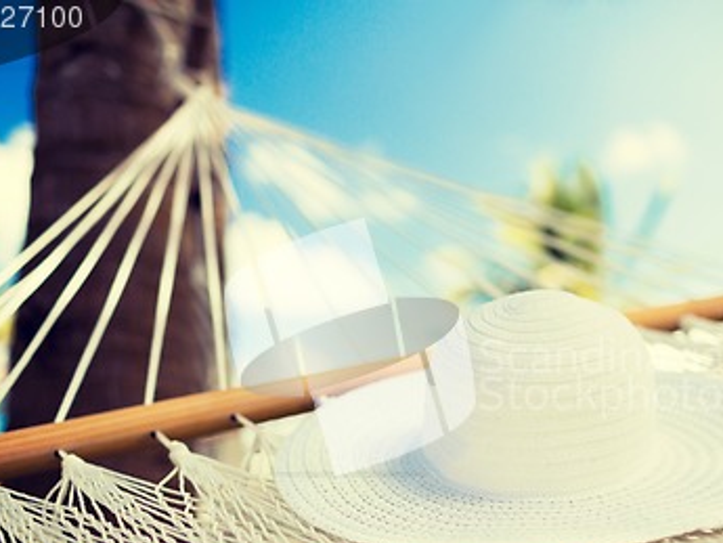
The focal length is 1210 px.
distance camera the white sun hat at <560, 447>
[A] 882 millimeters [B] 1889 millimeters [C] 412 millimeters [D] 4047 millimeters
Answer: A
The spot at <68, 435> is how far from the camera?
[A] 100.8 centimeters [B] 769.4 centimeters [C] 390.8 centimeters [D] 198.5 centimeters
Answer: A
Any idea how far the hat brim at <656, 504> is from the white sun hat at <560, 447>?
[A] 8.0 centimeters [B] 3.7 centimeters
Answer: A
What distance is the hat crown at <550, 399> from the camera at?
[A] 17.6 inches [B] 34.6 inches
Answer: B
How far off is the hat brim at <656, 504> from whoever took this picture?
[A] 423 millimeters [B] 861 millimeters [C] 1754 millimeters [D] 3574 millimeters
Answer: B
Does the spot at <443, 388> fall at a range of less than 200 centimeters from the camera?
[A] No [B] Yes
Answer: B
